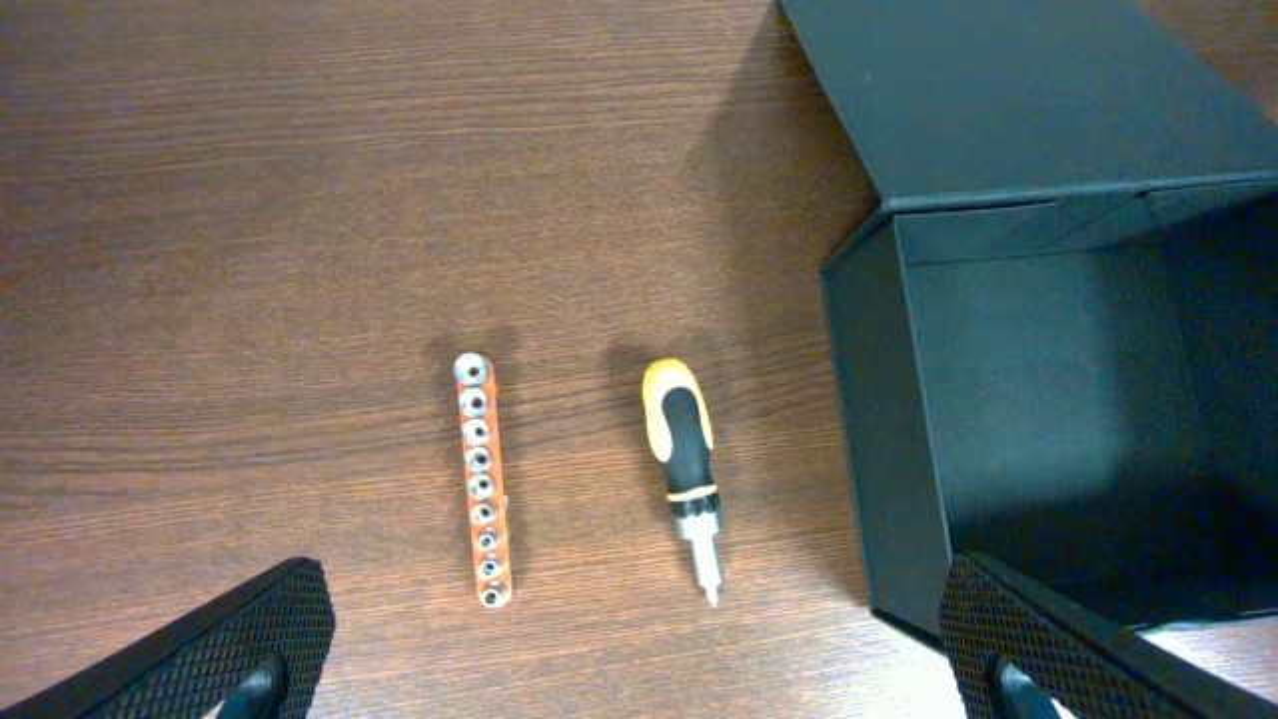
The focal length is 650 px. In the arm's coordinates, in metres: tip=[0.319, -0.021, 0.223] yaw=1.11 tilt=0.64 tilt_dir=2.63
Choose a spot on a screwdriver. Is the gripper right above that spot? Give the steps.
Screwdriver: pixel (681, 440)
Going straight down, the gripper lands at: (618, 514)
Error right in the picture ≈ 0.028 m
Error up in the picture ≈ 0.035 m
Picture right, in the arm's axes = (cos(yaw), sin(yaw)) = (cos(1.11), sin(1.11)) = (0.445, 0.896)
Picture up, in the arm's axes = (-sin(yaw), cos(yaw)) = (-0.896, 0.445)
Move = error right × picture right + error up × picture up = 0.028 × (0.445, 0.896) + 0.035 × (-0.896, 0.445) = (-0.019, 0.041) m
New position = tip + move = (0.319, -0.021) + (-0.019, 0.041) = (0.300, 0.020) m
Distance to move = √((-0.019)² + 0.041²) = 0.045 m
Lined up (within 0.02 m)? 0.045 ≥ 0.02, so no
